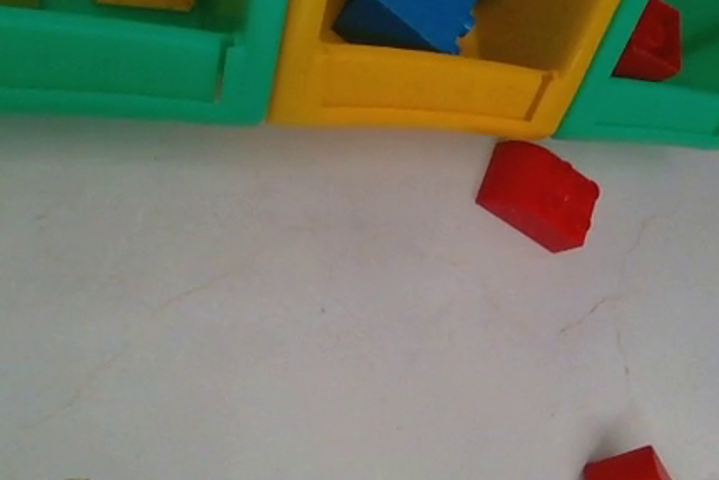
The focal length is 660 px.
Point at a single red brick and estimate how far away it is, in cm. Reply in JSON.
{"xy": [540, 193], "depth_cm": 27.8}
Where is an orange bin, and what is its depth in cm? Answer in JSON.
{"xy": [392, 94], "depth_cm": 22.4}
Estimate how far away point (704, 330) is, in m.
0.349
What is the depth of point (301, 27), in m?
0.191
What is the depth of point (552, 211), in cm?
27.9
